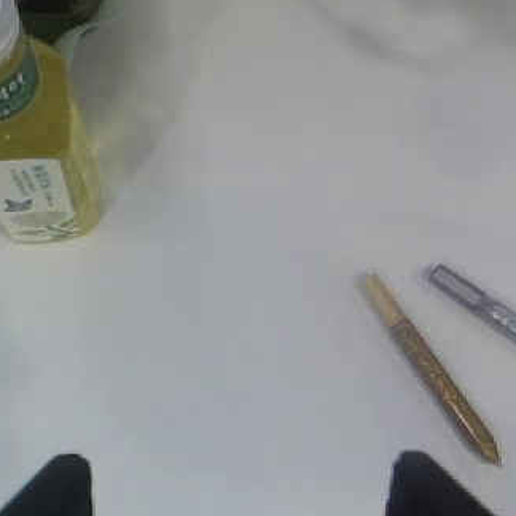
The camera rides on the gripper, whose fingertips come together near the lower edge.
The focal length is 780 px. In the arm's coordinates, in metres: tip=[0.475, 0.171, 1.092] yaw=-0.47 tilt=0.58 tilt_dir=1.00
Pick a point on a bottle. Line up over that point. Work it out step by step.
Bottle: pixel (5, 120)
Spot straight below the gripper: (196, 477)
Error right in the picture ≈ -0.083 m
Error up in the picture ≈ 0.144 m
Picture right, in the arm's axes = (cos(yaw), sin(yaw)) = (cos(-0.47), sin(-0.47)) = (0.892, -0.453)
Picture up, in the arm's axes = (-sin(yaw), cos(yaw)) = (0.453, 0.892)
Move = error right × picture right + error up × picture up = -0.083 × (0.892, -0.453) + 0.144 × (0.453, 0.892) = (-0.009, 0.166) m
New position = tip + move = (0.475, 0.171) + (-0.009, 0.166) = (0.466, 0.337) m
Length of the move = √((-0.009)² + 0.166²) = 0.166 m
Lined up before moving (within 0.02 m)? 0.166 ≥ 0.02, so no
